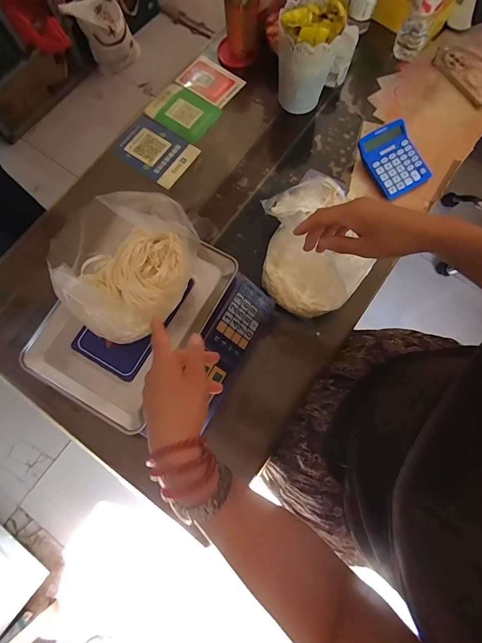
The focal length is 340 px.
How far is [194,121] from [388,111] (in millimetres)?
460

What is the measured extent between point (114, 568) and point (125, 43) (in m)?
2.42

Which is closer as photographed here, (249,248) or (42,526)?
(249,248)

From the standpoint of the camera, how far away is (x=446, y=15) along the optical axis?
0.83 metres

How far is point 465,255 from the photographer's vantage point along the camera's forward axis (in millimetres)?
368

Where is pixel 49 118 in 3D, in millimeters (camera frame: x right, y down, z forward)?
(-1049, -1108, 1860)

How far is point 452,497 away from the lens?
0.19 meters

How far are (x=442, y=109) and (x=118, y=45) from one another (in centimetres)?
170.4

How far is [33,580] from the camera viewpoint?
111.0cm

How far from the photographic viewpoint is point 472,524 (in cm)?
17.9

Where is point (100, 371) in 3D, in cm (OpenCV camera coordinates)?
(-22.9, 8.1, 55.7)

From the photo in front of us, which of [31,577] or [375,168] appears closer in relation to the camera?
[375,168]

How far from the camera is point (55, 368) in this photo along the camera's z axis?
0.55 m

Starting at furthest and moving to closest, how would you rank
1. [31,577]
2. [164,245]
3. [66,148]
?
[66,148] > [31,577] > [164,245]

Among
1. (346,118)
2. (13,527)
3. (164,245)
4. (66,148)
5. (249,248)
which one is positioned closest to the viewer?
(164,245)

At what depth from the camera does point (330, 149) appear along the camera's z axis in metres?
0.79

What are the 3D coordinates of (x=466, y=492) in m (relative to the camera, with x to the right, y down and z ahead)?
(0.122, 0.093, 0.189)

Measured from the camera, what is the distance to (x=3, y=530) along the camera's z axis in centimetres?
120.8

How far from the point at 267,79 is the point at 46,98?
4.895ft

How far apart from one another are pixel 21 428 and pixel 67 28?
186.7cm

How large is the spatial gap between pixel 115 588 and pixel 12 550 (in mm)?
395

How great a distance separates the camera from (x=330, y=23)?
0.66 metres

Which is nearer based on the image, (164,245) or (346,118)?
(164,245)
